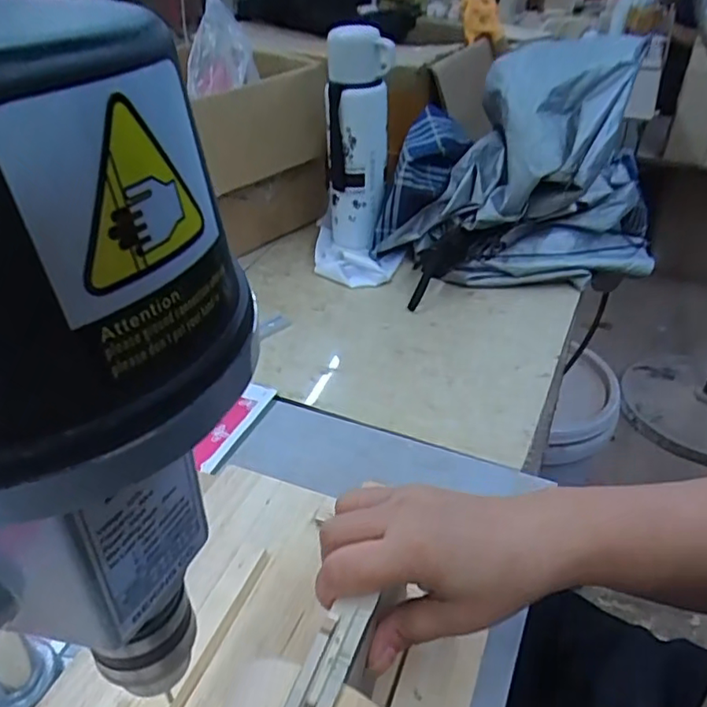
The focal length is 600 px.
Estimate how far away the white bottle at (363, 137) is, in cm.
72.9
